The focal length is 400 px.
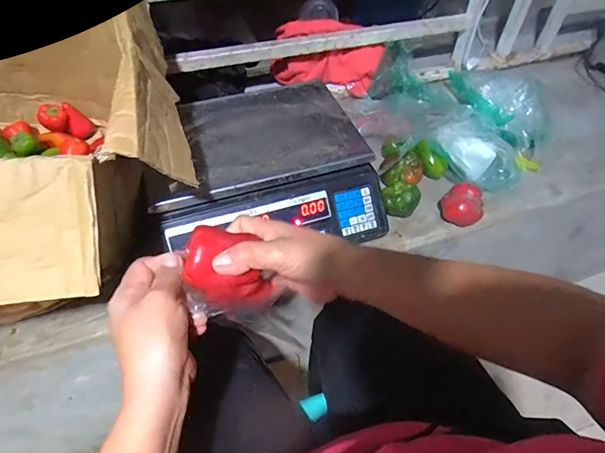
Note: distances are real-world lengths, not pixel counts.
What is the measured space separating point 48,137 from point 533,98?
83.8 cm

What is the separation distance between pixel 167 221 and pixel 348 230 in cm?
26.2

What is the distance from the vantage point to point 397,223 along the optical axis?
65.9cm

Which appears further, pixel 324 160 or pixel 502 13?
pixel 502 13

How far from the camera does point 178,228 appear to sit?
545mm

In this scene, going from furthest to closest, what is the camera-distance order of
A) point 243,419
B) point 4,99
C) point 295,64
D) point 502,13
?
point 502,13 → point 295,64 → point 4,99 → point 243,419

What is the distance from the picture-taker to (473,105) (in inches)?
31.02

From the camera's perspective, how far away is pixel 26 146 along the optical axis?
61.7 centimetres

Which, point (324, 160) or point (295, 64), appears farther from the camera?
point (295, 64)

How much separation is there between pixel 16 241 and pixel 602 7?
1.23m

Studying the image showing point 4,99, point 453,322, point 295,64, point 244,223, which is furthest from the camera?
point 295,64

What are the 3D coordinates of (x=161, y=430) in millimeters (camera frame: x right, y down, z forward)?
(-95, 138, 267)

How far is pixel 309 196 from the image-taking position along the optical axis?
1.914ft

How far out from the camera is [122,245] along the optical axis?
0.58m

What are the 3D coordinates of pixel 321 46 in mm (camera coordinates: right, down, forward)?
(36, -347, 765)

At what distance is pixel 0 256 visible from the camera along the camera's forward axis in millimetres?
338

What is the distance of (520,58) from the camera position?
3.063 ft

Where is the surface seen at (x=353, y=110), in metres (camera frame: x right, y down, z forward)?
(0.108, -0.246, 0.838)

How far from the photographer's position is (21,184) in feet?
1.10

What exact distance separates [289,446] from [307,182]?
1.125ft

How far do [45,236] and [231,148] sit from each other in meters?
0.31

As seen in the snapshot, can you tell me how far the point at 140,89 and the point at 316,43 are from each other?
462mm
